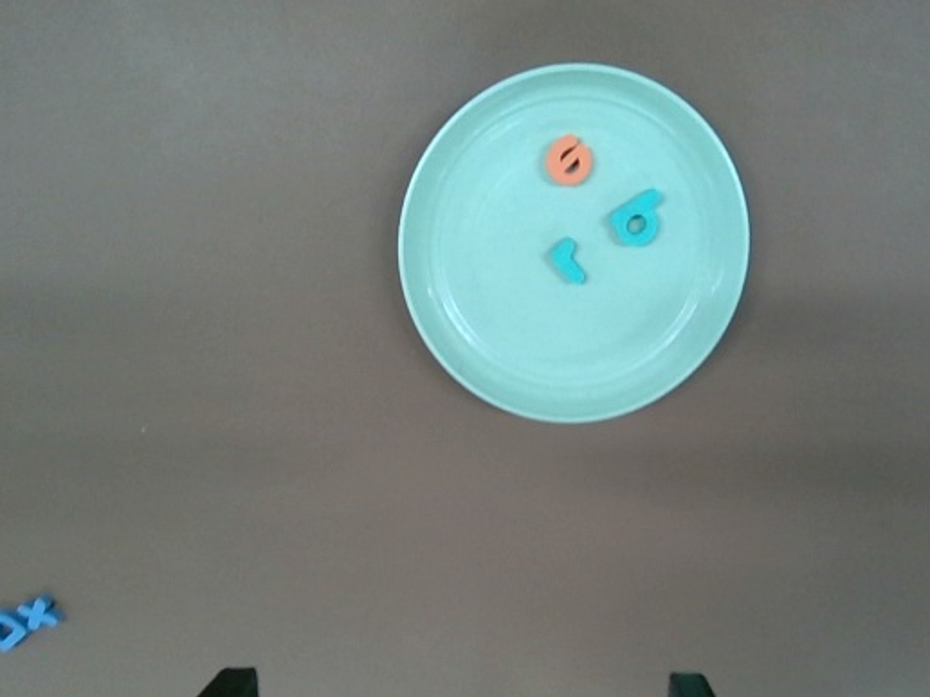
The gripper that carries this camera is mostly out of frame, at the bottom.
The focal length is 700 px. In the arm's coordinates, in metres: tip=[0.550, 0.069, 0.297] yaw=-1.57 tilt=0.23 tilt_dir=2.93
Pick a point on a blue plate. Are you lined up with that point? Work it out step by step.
Blue plate: at (550, 343)
Going straight down, the gripper lands at: (516, 375)
Offset right in the image ≈ 0.021 m
Offset up in the image ≈ 0.019 m
Image right, in the arm's axes = (cos(yaw), sin(yaw)) = (cos(-1.57), sin(-1.57)) = (0.001, -1.000)
Image up, in the arm's axes = (-sin(yaw), cos(yaw)) = (1.000, 0.001)
Move = offset right × image right + offset up × image up = 0.021 × (0.001, -1.000) + 0.019 × (1.000, 0.001) = (0.019, -0.021) m
Target = tip + move = (0.550, 0.069) + (0.019, -0.021) = (0.569, 0.048) m
Distance to move = √(0.019² + (-0.021)²) = 0.028 m
Lined up (within 0.02 m)? 0.028 ≥ 0.02, so no
